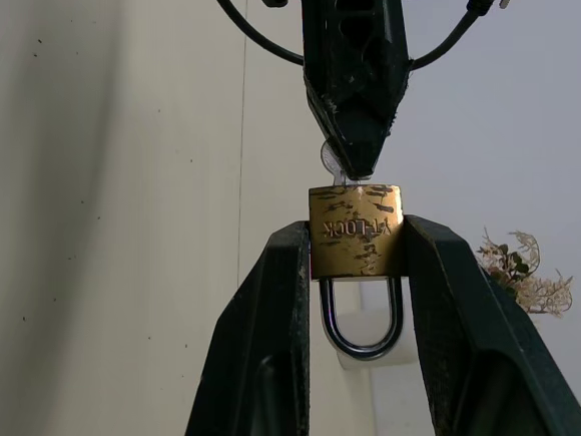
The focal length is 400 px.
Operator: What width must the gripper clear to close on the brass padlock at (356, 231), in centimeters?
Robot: 2.3 cm.
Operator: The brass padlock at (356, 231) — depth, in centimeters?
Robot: 9.5 cm.
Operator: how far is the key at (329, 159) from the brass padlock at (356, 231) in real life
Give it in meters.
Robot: 0.023 m.
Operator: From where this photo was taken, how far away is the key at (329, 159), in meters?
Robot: 0.107 m.
